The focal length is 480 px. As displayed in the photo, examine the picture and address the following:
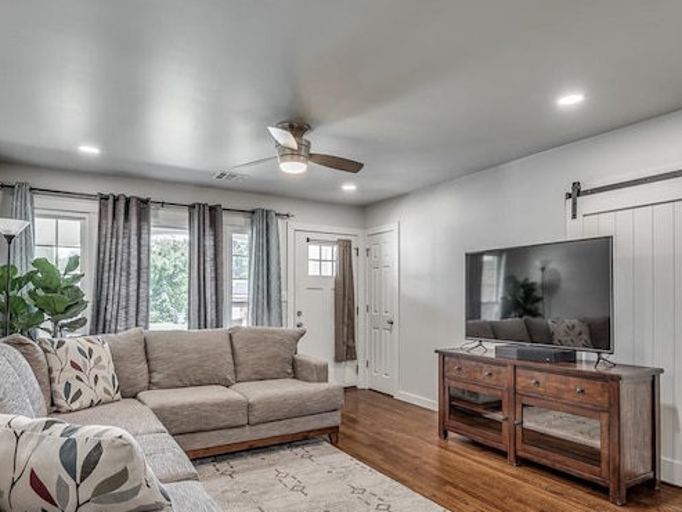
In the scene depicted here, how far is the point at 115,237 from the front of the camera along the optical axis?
16.1 ft

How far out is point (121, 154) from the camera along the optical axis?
4296 mm

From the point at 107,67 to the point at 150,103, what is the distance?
0.50 meters

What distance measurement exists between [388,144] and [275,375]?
2.27m

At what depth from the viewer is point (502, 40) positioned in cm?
232

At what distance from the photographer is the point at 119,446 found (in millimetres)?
1259

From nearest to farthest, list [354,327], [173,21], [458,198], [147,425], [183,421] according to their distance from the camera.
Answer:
1. [173,21]
2. [147,425]
3. [183,421]
4. [458,198]
5. [354,327]

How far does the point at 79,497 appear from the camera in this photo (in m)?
1.23

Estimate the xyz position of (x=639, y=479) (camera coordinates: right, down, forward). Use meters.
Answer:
(1.88, 1.41, 2.86)

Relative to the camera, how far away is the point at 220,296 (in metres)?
5.32

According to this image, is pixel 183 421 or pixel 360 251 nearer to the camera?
pixel 183 421

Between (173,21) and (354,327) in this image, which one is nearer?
(173,21)

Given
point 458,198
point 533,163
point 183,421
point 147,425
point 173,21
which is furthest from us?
point 458,198

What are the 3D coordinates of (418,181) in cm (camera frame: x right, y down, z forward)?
(84, -80, 520)

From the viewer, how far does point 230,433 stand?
3.60m

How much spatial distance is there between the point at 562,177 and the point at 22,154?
182 inches

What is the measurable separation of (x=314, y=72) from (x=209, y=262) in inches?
121

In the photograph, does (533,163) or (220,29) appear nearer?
(220,29)

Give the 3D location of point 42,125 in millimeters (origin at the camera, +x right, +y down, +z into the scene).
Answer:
(-2141, -932, 3594)

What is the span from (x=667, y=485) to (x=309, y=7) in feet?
11.7

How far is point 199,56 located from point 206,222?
2999 mm

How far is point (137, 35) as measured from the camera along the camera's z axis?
234 centimetres

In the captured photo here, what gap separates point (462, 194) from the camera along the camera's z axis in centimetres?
493
